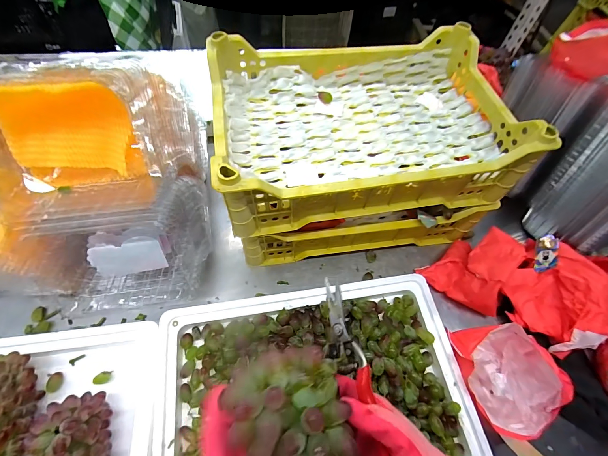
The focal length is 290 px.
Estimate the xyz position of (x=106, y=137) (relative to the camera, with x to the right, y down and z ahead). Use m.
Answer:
(-0.218, -0.100, 0.325)

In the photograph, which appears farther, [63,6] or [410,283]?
[63,6]

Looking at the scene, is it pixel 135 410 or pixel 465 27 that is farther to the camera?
pixel 465 27

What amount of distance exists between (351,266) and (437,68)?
42.0cm

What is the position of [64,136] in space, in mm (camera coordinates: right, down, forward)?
(-262, -100, 321)

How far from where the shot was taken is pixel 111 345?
0.464 m

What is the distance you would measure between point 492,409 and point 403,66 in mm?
604

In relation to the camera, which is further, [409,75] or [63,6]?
[63,6]

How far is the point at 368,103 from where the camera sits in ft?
1.777

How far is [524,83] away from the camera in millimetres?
573

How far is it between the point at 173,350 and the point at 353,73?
0.566 meters

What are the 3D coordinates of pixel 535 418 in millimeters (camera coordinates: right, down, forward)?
(347, 286, 442)

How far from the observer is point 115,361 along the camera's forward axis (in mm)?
457

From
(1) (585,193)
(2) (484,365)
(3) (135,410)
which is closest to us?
(3) (135,410)

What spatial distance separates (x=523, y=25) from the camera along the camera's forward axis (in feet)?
2.726

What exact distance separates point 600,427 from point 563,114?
51.3 cm

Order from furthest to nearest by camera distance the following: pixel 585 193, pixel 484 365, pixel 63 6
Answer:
pixel 63 6, pixel 585 193, pixel 484 365

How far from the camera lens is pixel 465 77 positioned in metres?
0.536

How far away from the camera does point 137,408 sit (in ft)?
1.335

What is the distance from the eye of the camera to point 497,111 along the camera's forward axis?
47.6 cm

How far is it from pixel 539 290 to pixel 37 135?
0.756 meters

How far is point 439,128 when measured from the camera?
0.516 meters

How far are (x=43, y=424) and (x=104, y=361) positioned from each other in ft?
0.365
